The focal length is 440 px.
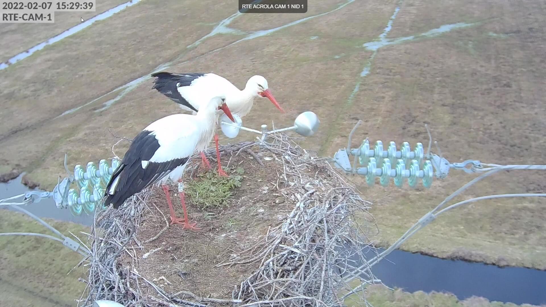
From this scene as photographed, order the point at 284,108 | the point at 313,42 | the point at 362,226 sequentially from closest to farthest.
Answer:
the point at 362,226 < the point at 284,108 < the point at 313,42

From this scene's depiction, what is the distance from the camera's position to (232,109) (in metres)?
4.42

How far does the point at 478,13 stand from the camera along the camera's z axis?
45.3 ft

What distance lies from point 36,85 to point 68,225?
21.6 feet

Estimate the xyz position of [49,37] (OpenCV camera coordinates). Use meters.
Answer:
(-7.69, -3.98, 15.06)

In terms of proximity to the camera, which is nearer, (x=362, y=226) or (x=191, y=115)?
(x=191, y=115)

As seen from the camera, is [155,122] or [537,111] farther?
[537,111]

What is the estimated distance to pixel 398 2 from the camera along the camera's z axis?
51.1 feet

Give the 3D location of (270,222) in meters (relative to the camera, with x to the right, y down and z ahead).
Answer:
(-0.02, 0.54, 3.40)

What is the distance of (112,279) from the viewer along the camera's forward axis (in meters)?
2.91

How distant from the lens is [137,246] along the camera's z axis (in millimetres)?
3240

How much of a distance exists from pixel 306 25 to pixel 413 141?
726 cm

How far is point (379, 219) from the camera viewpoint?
6441 millimetres

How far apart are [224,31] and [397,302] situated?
11.2 metres

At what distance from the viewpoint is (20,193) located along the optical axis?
7.91 m

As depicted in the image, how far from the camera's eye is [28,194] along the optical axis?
2.85m

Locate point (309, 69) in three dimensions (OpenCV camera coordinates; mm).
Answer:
(947, -2177, 11336)

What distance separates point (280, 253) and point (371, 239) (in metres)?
3.52

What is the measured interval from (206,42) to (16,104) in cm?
554

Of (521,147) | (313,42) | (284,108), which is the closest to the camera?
(521,147)

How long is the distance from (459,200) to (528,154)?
199 cm

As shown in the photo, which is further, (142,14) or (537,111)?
(142,14)

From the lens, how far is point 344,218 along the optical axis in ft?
10.8
